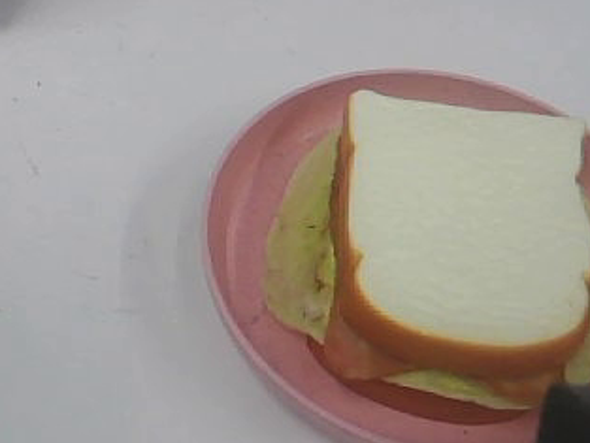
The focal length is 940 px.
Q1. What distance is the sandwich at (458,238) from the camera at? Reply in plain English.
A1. 391 millimetres from the camera.

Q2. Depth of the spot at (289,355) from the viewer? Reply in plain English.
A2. Roughly 400 millimetres from the viewpoint.

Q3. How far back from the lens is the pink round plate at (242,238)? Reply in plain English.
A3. I'd estimate 433 millimetres.

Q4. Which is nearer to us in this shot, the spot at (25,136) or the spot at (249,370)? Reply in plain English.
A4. The spot at (249,370) is closer to the camera.

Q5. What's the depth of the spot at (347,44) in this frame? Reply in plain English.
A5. It's 542 millimetres away.

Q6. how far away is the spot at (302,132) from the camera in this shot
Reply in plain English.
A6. Estimated at 463 millimetres.

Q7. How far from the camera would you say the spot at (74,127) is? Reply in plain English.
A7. Roughly 481 millimetres.

